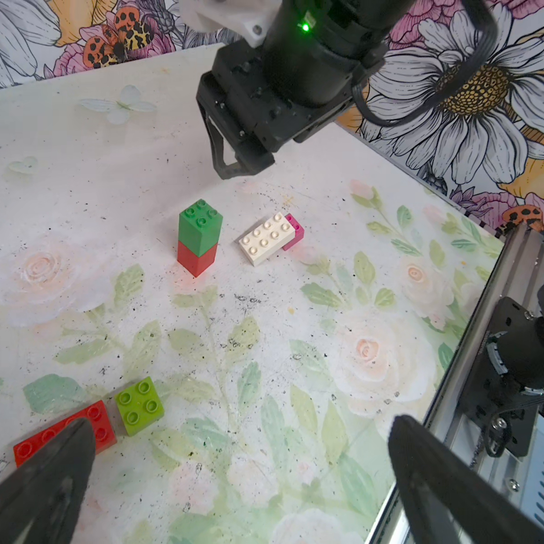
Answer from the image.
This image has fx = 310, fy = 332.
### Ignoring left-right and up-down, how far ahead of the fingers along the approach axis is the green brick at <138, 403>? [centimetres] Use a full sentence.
Depth-wise, along the approach, the green brick at <138, 403> lies in front of the fingers by 11.3 cm.

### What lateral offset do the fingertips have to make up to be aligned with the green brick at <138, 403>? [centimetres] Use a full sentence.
The lateral move that lines the hand up with the green brick at <138, 403> is 8.8 cm left.

